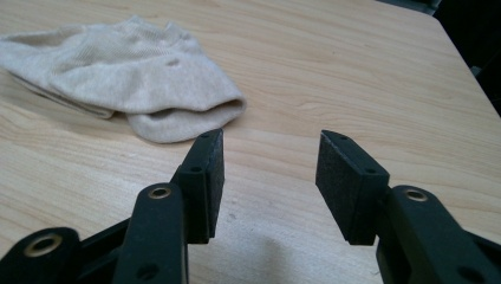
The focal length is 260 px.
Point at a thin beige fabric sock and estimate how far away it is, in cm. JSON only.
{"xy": [129, 68], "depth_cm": 16.2}
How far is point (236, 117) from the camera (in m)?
0.178
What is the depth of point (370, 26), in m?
0.333
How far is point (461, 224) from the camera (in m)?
0.150
